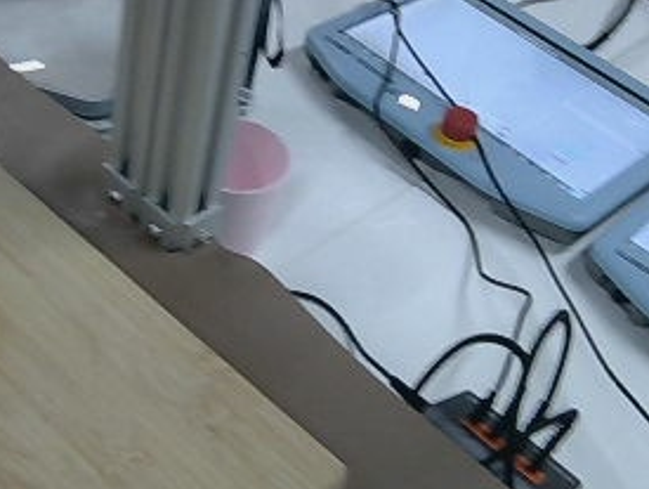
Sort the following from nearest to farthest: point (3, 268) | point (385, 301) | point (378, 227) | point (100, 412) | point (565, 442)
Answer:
1. point (100, 412)
2. point (3, 268)
3. point (565, 442)
4. point (385, 301)
5. point (378, 227)

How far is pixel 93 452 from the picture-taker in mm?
482

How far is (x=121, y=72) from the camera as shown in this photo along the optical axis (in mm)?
561

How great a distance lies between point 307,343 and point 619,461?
0.24 meters

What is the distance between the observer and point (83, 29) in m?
0.84

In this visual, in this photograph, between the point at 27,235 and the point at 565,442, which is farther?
the point at 565,442

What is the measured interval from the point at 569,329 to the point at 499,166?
0.15 meters

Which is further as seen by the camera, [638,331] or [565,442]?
[638,331]

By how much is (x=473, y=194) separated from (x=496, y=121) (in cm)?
7.3

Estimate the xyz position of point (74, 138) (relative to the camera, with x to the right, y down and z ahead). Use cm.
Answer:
(-14.8, -6.3, 64.5)

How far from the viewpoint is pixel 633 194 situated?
0.84 m

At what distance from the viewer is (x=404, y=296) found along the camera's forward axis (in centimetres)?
75.2

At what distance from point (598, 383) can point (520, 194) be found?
15.9cm

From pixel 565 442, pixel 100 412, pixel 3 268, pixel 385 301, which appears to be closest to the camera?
pixel 100 412

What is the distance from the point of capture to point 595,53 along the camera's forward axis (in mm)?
970

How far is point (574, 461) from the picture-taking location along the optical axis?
678 mm

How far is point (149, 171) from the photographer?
578 mm

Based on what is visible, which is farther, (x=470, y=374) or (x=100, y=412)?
(x=470, y=374)

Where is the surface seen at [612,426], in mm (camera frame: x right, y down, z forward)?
(185, 117, 705)

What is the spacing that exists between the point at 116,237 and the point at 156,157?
53 millimetres

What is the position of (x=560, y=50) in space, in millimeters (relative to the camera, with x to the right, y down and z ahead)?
(210, -173, 968)

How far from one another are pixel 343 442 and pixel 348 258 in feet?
0.84

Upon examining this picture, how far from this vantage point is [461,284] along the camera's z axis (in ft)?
2.52
